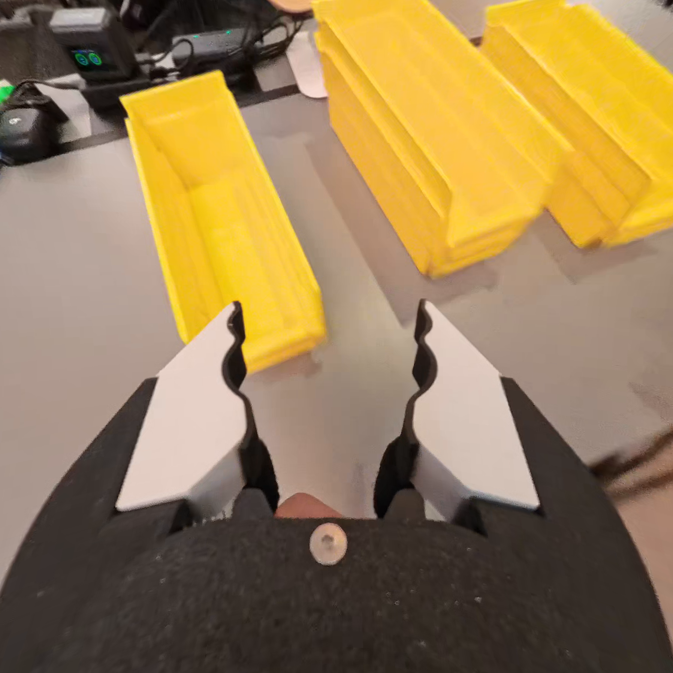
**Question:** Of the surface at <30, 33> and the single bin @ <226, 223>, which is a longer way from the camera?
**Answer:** Farther: the surface at <30, 33>

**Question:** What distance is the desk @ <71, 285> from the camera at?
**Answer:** 34.5 cm or so.

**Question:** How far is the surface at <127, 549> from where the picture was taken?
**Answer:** I'd say 5.2 cm.

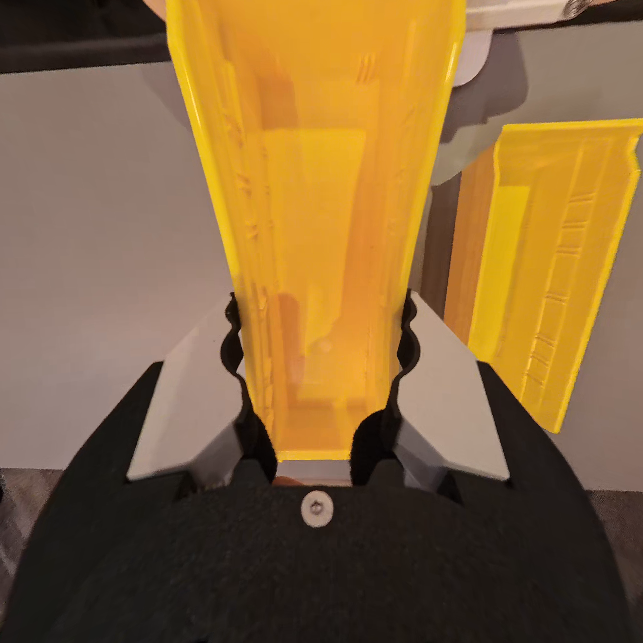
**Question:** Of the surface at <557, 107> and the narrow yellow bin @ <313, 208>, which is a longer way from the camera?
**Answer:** Farther: the surface at <557, 107>

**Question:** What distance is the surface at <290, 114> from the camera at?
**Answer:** 18.1 cm or so.

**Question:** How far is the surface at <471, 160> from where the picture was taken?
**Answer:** I'd say 29.9 cm.

